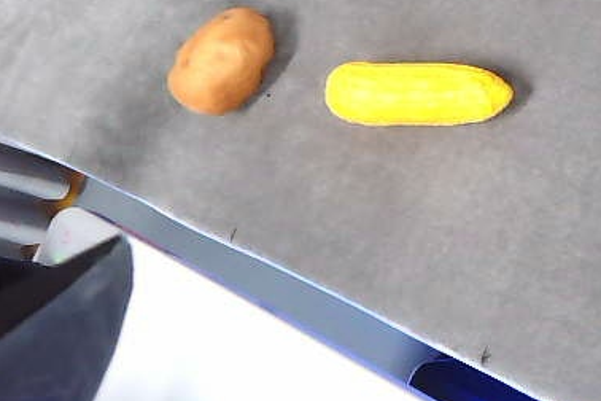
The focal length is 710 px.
[INFO] the orange-brown vegetable vs the corn farther: the orange-brown vegetable
[INFO] the orange-brown vegetable width (real): 6.7 centimeters
